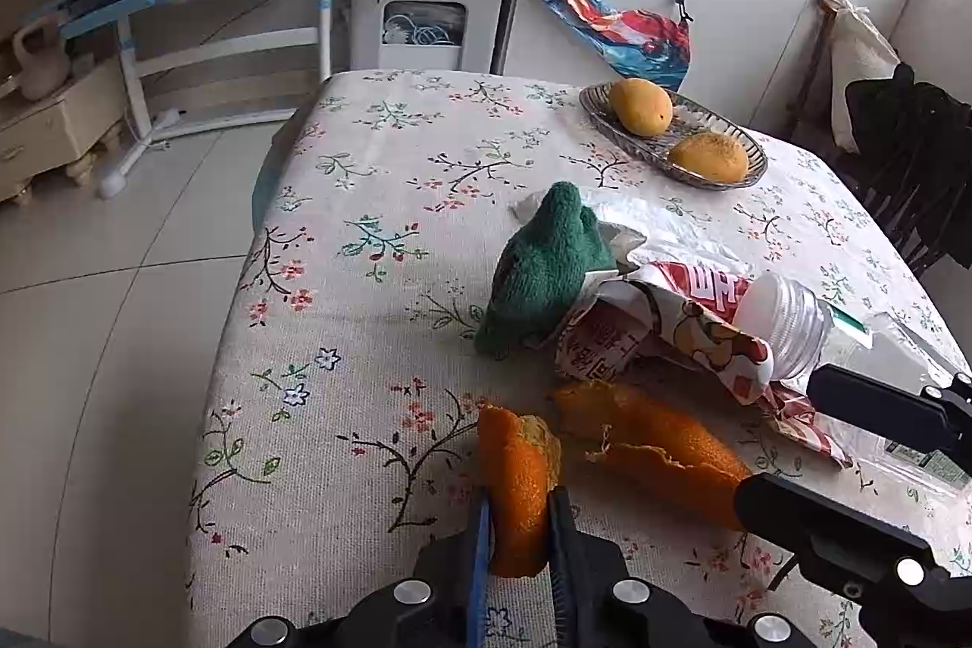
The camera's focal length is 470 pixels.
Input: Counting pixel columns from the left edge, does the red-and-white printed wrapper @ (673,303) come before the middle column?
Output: no
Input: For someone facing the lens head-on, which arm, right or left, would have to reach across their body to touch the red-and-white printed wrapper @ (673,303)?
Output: right
